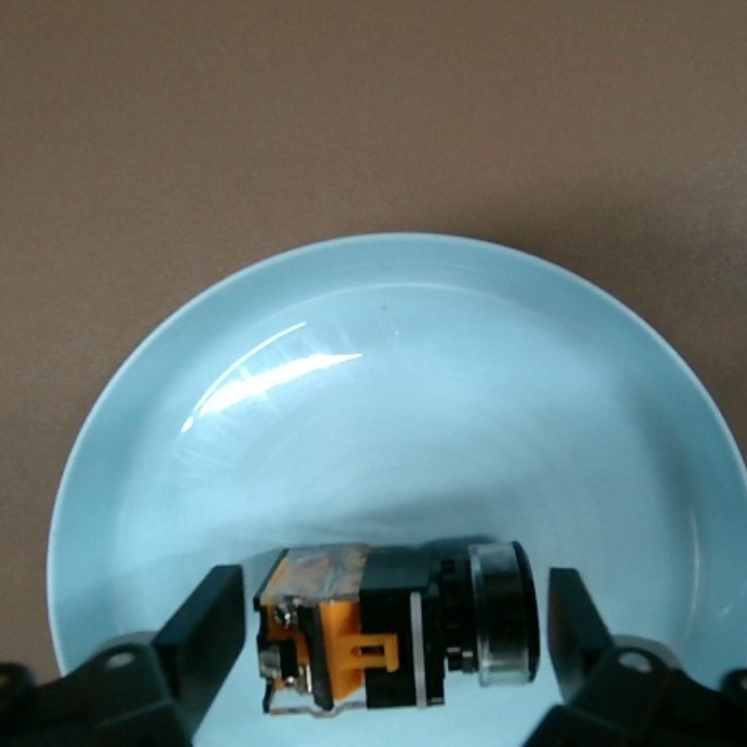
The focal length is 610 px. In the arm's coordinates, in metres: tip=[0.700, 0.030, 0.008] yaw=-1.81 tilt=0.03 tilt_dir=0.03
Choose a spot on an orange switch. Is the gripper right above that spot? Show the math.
Orange switch: at (389, 627)
Going straight down, the gripper lands at: (395, 608)
Error right in the picture ~ 0.001 m
Error up in the picture ~ 0.007 m (measured in the arm's xy plane; from this camera angle, the point appears below the landing spot)
Picture right, in the arm's axes = (cos(yaw), sin(yaw)) = (cos(-1.81), sin(-1.81)) = (-0.237, -0.972)
Picture up, in the arm's axes = (-sin(yaw), cos(yaw)) = (0.972, -0.237)
Move = error right * picture right + error up * picture up = 0.001 * (-0.237, -0.972) + 0.007 * (0.972, -0.237) = (0.007, -0.003) m
Goal = tip + move = (0.700, 0.030) + (0.007, -0.003) = (0.707, 0.027) m
Distance to move = sqrt(0.007**2 + (-0.003)**2) = 0.008 m
Lined up (within 0.02 m)? 0.008 < 0.02, so yes
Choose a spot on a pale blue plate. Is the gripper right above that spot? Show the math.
Pale blue plate: at (396, 389)
Going straight down, the gripper lands at: (395, 608)
Error right in the picture ~ 0.002 m
Error up in the picture ~ 0.060 m
Picture right, in the arm's axes = (cos(yaw), sin(yaw)) = (cos(-1.81), sin(-1.81)) = (-0.237, -0.972)
Picture up, in the arm's axes = (-sin(yaw), cos(yaw)) = (0.972, -0.237)
Move = error right * picture right + error up * picture up = 0.002 * (-0.237, -0.972) + 0.060 * (0.972, -0.237) = (0.058, -0.016) m
Goal = tip + move = (0.700, 0.030) + (0.058, -0.016) = (0.758, 0.014) m
Distance to move = sqrt(0.058**2 + (-0.016)**2) = 0.060 m
Lined up (within 0.02 m)? 0.060 >= 0.02, so no
